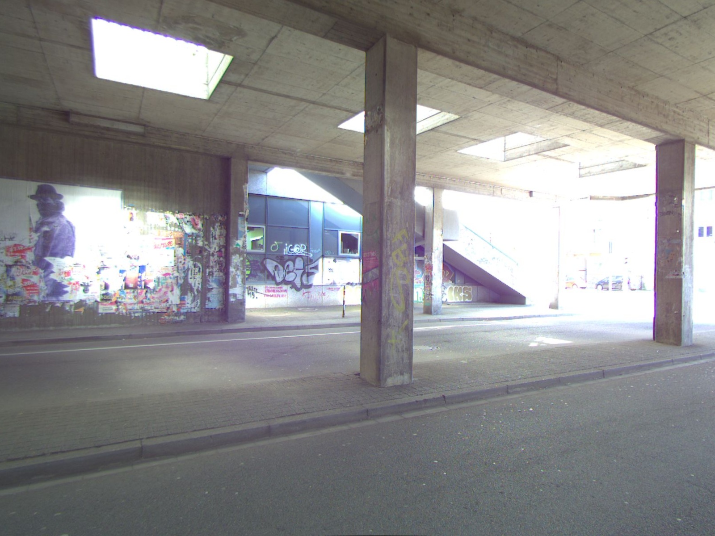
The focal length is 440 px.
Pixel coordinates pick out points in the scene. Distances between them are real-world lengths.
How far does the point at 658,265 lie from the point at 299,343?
764cm

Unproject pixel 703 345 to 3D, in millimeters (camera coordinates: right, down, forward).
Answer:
(6755, 1462, 8243)

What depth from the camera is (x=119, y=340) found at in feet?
30.9

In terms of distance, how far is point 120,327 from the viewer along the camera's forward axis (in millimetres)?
10786

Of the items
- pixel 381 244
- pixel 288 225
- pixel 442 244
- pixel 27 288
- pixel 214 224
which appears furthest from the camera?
pixel 442 244

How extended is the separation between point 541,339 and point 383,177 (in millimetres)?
6068

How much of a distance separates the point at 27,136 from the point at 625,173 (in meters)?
17.5

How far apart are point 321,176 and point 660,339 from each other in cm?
1085

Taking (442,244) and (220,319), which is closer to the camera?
(220,319)

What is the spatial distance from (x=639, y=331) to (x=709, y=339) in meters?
1.96

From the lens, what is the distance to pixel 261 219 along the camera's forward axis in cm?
1659

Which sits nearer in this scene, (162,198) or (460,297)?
(162,198)

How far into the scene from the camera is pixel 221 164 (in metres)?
12.5

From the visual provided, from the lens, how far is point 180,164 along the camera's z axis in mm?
12016

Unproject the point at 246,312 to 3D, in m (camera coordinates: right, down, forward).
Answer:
(-3.56, 1.39, 14.31)

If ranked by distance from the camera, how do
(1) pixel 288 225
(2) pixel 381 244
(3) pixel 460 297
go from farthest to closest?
(3) pixel 460 297 > (1) pixel 288 225 > (2) pixel 381 244

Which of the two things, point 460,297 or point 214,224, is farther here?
point 460,297

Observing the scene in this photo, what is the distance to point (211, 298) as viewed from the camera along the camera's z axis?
12.4 meters

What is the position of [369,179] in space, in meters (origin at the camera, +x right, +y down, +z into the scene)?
(0.15, -1.04, 5.41)

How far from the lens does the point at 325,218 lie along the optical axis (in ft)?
58.5

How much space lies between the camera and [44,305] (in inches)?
418

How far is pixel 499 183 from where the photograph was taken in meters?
17.4

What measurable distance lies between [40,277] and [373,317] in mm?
9244
